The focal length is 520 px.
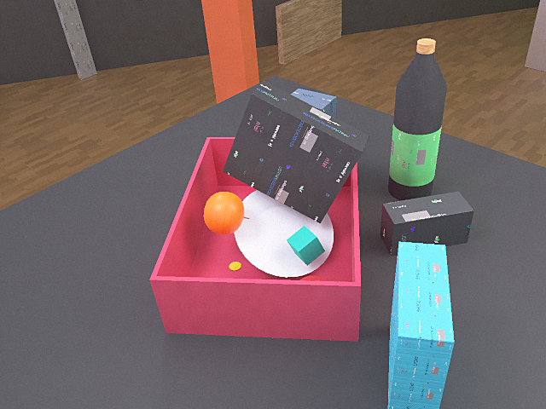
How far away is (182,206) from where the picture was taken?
87.7cm

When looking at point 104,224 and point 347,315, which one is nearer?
point 347,315

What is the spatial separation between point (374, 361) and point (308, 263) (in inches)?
7.89

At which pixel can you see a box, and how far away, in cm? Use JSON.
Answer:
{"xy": [293, 151], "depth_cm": 85.1}

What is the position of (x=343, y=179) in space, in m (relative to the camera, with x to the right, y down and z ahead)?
(0.115, -0.041, 0.849)

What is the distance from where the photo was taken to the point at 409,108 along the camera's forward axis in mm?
915

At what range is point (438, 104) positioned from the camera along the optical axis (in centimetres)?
90.8

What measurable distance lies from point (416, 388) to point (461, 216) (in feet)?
1.200

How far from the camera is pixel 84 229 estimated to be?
1039mm

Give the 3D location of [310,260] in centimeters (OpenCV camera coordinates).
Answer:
(6.3, 9.5, 87.7)

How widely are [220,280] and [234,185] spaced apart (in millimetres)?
411

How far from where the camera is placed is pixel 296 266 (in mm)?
890

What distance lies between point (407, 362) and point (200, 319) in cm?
32.8

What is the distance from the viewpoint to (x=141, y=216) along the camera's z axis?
41.80 inches

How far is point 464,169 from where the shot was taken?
1111 millimetres

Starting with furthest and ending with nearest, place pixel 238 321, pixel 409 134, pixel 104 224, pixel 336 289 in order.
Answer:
pixel 104 224, pixel 409 134, pixel 238 321, pixel 336 289

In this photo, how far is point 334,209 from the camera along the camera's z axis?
1030 mm

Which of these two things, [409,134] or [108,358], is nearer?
[108,358]

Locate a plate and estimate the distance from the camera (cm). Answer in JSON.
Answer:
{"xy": [274, 234], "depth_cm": 92.0}

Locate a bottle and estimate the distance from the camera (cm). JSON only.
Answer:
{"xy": [417, 125], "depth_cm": 92.8}
